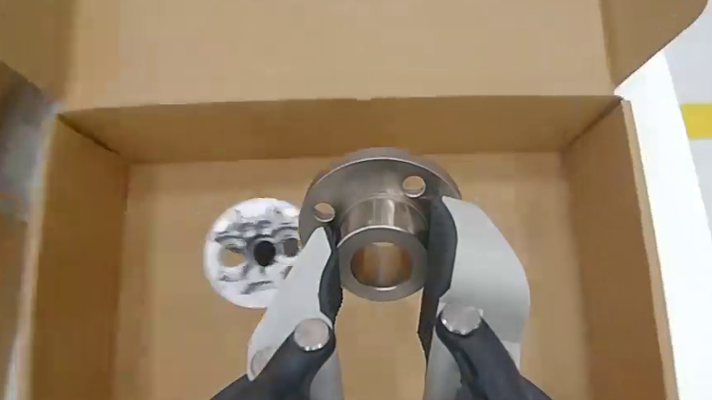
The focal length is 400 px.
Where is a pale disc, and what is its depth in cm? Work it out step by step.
Location: (249, 261)
Opposite edges: (222, 297), (277, 199)
Apparent size = sqrt((277 - 222)^2 + (297 - 199)^2) = 112 px
Actual size: about 5.6 cm
Depth = focal length * actual size / apparent size = 400 * 5.6 / 112 = 20.0 cm
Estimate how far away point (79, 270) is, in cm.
21.4
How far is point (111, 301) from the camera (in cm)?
23.7
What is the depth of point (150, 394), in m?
0.24
